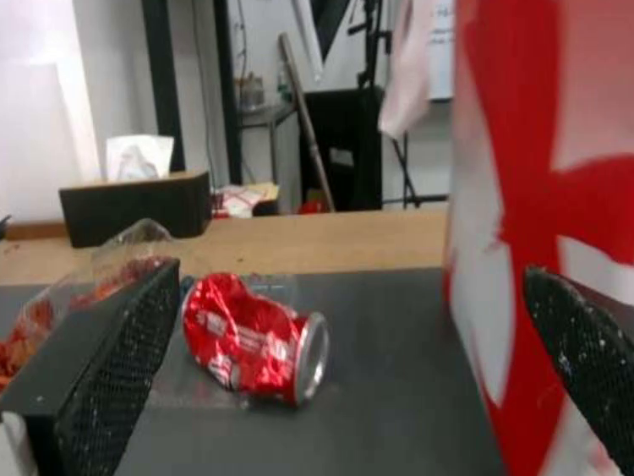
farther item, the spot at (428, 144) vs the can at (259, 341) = the spot at (428, 144)
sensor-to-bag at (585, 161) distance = 0.155 m
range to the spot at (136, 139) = 0.730 m
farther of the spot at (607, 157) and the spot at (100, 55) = the spot at (100, 55)
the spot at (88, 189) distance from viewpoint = 0.675 m
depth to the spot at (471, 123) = 0.257 m
